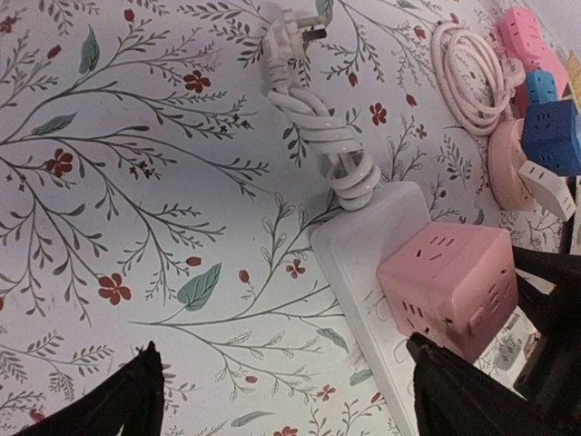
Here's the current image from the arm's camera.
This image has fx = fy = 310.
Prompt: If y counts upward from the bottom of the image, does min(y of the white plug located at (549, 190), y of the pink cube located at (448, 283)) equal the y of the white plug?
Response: no

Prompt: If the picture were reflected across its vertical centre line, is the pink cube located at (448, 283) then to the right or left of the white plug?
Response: right

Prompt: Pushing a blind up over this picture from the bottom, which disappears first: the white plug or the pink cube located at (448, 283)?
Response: the pink cube

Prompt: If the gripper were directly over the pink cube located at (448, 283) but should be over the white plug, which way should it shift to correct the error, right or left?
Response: right

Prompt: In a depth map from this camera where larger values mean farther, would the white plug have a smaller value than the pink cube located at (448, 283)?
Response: no

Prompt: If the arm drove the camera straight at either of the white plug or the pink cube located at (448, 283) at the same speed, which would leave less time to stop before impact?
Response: the pink cube

